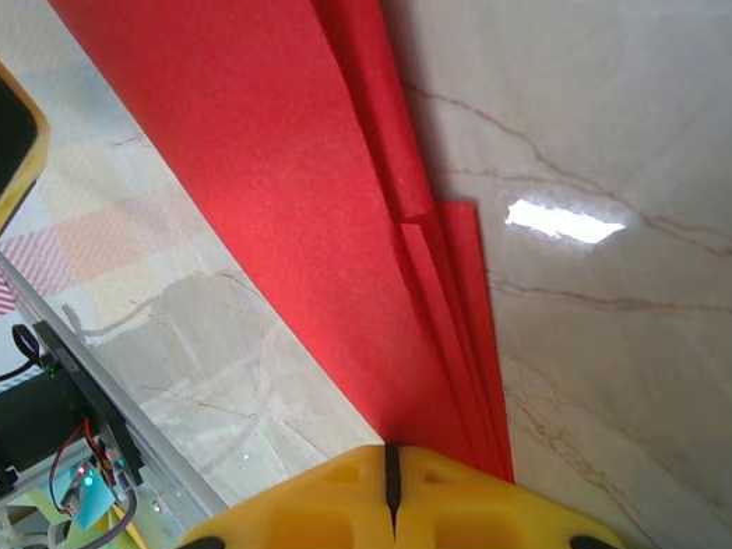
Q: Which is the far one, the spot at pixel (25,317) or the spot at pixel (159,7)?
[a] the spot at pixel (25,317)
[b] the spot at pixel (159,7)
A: a
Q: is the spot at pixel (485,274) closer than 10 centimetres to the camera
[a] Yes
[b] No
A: a
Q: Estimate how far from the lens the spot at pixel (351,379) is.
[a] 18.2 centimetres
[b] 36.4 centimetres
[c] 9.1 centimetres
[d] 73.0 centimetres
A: c
